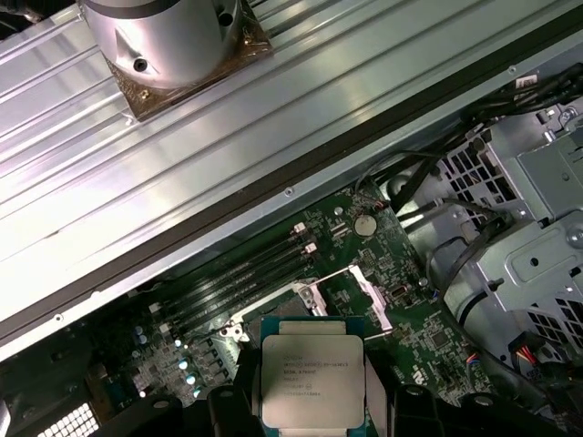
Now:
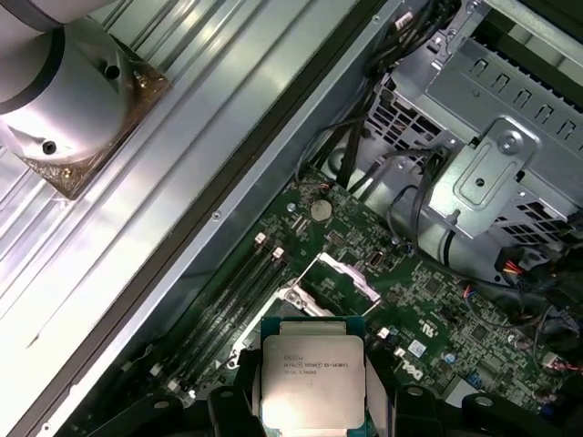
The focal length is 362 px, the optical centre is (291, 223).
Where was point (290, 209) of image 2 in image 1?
[336, 212]
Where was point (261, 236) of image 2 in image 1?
[301, 226]
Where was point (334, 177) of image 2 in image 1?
[389, 200]
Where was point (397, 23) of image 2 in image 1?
[518, 81]
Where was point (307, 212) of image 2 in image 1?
[351, 222]
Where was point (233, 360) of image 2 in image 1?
[227, 329]
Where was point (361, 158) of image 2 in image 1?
[420, 192]
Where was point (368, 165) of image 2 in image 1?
[424, 201]
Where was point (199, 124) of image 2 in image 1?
[283, 99]
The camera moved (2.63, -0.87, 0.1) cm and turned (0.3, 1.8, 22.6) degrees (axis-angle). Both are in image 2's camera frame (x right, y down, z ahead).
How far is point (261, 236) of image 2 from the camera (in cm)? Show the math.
In image 1: (301, 226)
Lens distortion: small
Without the rotation = (301, 226) rotated by (-0.3, -1.8, -22.6) degrees = (291, 226)
Shift in x = 291 − 261 = 30 px
Pixels from centre = 291 − 291 = 0 px
Depth = (focal length × move right − pixels from centre × move ahead) / shift = (362 × 2.63 − 0 × 0.1) / 30 = (952.06 − 0) / 30 = 952.06 / 30 = 31.7 cm
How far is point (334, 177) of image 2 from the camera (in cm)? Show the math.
In image 1: (389, 200)
Lens distortion: small
Without the rotation = (389, 200) rotated by (-0.3, -1.8, -22.6) degrees = (361, 169)
Shift in x = 361 − 334 = 27 px
Pixels from centre = 361 − 291 = 70 px
Depth = (focal length × move right − pixels from centre × move ahead) / shift = (362 × 2.63 − 70 × 0.1) / 27 = (952.06 − 7) / 27 = 945.06 / 27 = 35.0 cm
